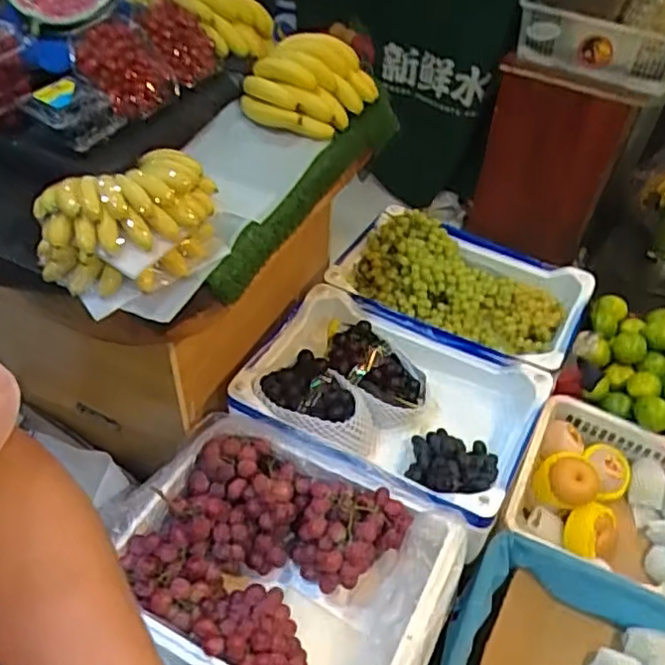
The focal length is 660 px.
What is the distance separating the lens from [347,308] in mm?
1439

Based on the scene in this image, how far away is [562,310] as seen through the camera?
1.50m

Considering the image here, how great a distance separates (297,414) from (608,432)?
69.6 cm

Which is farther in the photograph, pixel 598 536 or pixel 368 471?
pixel 598 536

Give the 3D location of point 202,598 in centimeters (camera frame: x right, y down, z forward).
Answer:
(-19.7, 40.3, 100.8)

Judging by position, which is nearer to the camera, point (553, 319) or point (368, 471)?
point (368, 471)

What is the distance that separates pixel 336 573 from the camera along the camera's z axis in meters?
1.07

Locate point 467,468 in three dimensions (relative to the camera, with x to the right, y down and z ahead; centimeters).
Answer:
(24.4, 24.6, 119.5)

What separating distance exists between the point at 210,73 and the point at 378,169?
125.4cm

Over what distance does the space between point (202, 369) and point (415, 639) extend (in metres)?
0.76

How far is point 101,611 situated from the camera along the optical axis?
38.0 centimetres

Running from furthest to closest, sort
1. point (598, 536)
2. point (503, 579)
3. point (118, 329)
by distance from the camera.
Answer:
1. point (598, 536)
2. point (503, 579)
3. point (118, 329)

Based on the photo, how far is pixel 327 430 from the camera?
4.035 feet

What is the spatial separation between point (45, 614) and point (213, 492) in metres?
0.77

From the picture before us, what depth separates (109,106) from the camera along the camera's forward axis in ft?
3.12

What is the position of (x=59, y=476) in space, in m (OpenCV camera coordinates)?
(-0.170, 0.090, 0.413)

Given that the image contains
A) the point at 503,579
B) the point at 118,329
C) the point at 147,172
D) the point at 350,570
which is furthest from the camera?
the point at 503,579

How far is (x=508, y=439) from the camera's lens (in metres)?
1.34

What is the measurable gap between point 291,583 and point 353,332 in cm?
50.6

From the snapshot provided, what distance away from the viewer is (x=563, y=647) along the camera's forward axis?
1.18m

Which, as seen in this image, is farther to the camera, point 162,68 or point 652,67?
point 652,67

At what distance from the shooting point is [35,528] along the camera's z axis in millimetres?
392

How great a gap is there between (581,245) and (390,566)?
1486 millimetres
